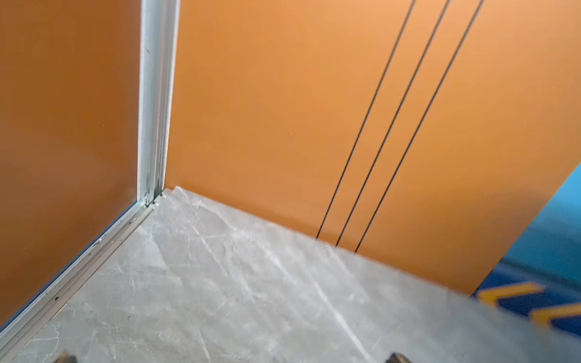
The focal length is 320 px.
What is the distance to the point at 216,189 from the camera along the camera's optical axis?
0.60 metres

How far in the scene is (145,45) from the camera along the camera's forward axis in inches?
18.26

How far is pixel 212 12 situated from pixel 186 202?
0.988ft

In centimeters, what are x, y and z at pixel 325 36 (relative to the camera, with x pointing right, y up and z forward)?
(4.3, 19.1, 47.3)

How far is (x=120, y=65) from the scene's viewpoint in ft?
1.40

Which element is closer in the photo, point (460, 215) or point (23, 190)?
point (23, 190)

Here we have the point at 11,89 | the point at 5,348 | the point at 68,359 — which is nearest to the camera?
the point at 68,359

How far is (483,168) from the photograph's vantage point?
0.52 meters

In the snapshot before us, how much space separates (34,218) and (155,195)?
10.66 inches

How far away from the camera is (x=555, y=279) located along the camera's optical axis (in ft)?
1.91

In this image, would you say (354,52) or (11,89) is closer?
(11,89)

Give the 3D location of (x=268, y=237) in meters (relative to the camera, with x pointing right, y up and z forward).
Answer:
(-0.043, -0.094, 0.558)

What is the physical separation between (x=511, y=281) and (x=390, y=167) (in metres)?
0.28

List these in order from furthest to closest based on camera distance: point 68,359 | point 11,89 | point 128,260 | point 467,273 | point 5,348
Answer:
point 467,273
point 128,260
point 5,348
point 11,89
point 68,359

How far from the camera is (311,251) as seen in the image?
563 millimetres

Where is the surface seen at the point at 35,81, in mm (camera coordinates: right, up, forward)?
(-268, 99, 293)

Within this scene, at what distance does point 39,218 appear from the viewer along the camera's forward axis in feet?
1.12

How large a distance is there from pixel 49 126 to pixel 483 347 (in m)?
0.65

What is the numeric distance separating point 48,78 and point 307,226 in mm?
457

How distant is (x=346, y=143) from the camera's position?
1.746 ft

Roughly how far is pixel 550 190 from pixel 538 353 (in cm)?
22.6

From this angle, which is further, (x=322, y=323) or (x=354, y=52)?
(x=354, y=52)

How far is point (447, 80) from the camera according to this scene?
480mm
